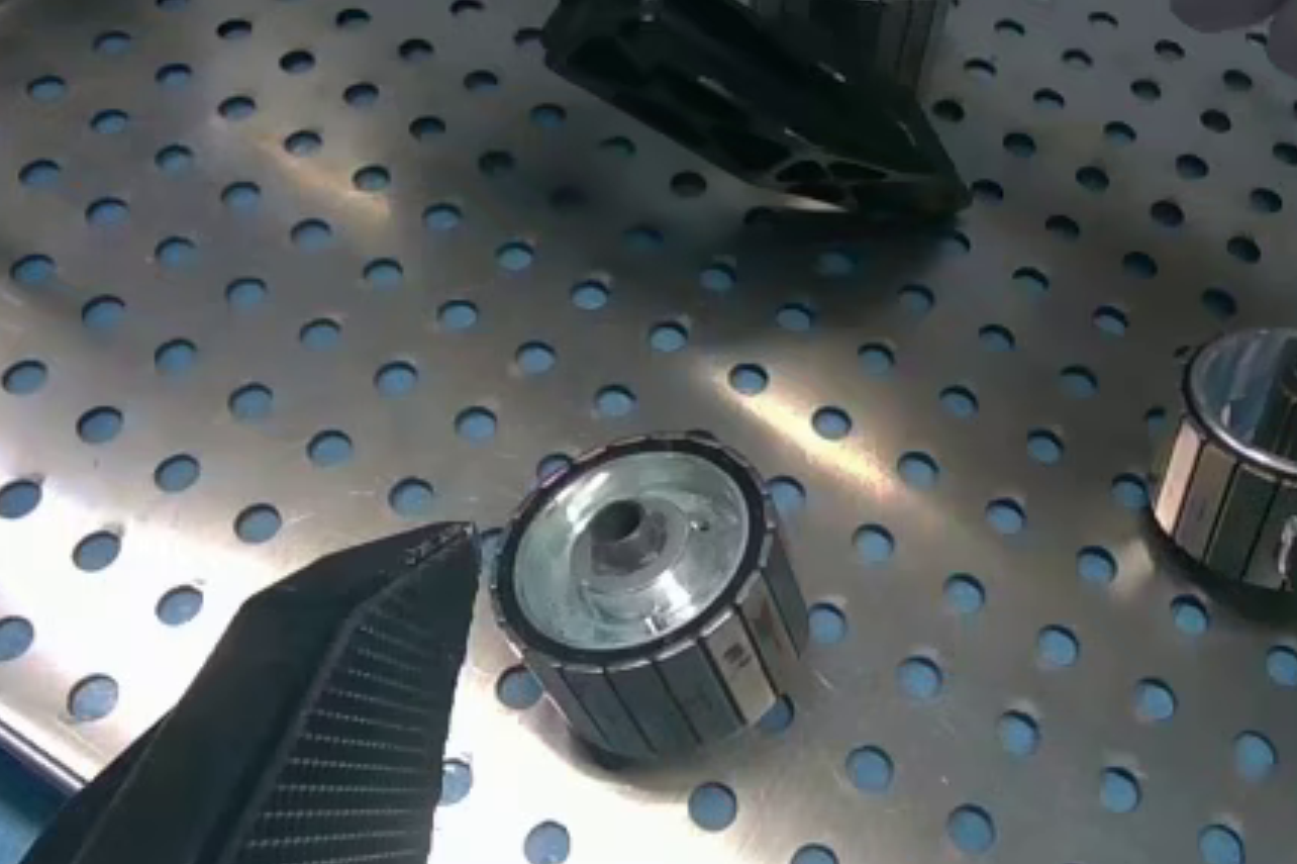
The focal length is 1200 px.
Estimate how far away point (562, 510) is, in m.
0.178
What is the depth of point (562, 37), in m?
0.212
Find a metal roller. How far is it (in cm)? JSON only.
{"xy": [643, 589], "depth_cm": 16.9}
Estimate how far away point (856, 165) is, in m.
0.228
